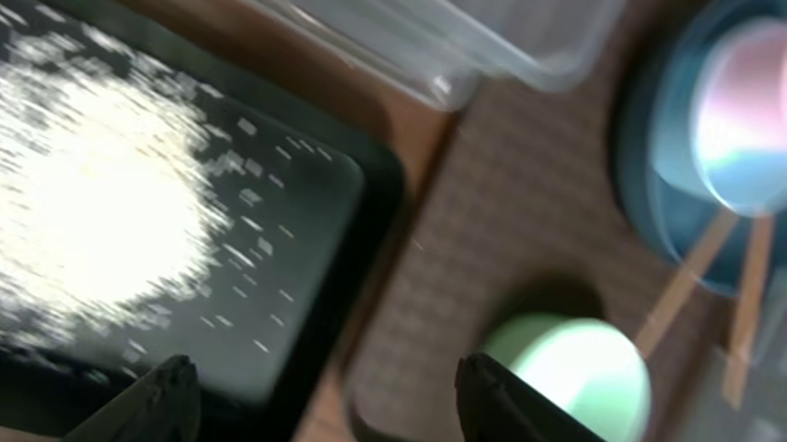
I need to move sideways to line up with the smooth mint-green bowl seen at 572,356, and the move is 17.8 cm to the right.
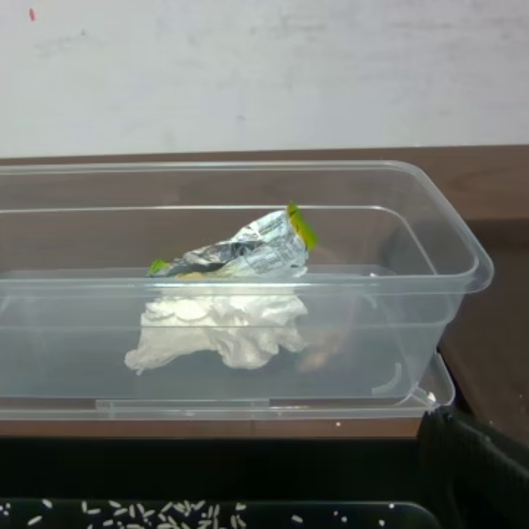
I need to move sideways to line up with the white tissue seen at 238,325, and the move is 2.0 cm to the right.
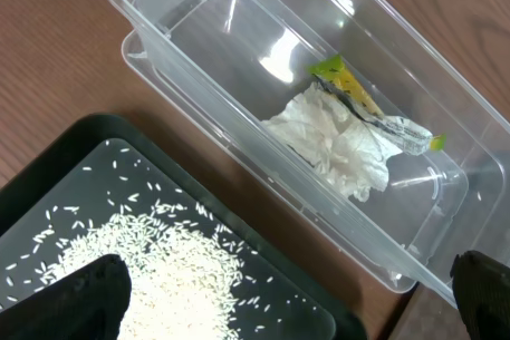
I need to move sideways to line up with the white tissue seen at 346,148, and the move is 4.8 cm to the right.
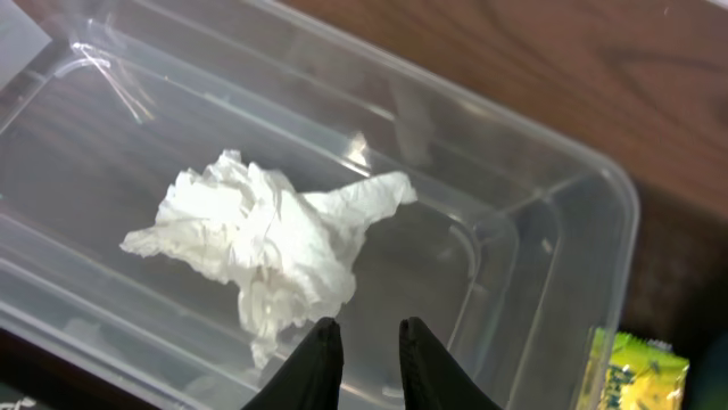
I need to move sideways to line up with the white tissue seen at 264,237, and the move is 4.8 cm to the left.
